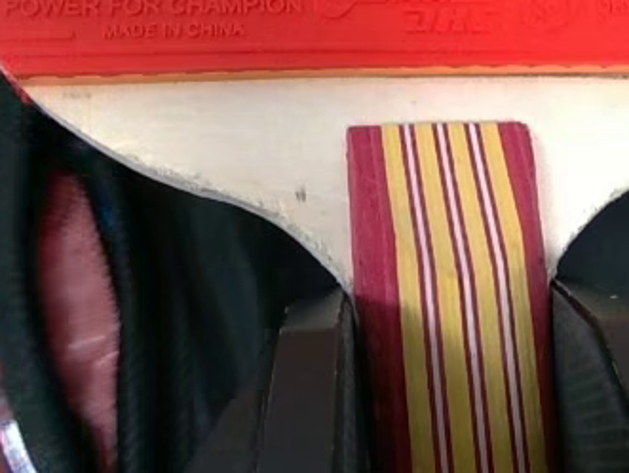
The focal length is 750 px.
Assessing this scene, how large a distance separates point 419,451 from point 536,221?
3.2cm

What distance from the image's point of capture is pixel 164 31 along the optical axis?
0.336ft

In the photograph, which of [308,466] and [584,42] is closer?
[308,466]

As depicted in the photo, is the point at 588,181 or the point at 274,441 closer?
the point at 274,441

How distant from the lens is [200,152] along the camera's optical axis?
0.335ft

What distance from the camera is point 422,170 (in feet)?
0.319

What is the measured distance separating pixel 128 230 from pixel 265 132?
3.4cm

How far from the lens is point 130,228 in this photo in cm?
12.3

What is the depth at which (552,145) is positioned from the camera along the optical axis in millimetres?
102

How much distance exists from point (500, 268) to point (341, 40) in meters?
0.038

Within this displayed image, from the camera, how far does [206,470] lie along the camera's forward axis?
0.220 feet

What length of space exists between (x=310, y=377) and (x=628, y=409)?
2.9 cm

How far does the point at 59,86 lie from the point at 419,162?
1.91 inches

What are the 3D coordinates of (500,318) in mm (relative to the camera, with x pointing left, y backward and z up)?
(-22, -89, -10)

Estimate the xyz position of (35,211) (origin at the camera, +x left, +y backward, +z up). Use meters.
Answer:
(0.045, -0.126, 0.004)

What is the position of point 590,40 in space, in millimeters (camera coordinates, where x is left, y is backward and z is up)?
(-40, -105, 28)

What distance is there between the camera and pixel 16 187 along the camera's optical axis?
125mm

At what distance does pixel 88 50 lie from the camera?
102mm

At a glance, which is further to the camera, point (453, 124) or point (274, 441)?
point (453, 124)

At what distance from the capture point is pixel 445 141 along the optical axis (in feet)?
0.325
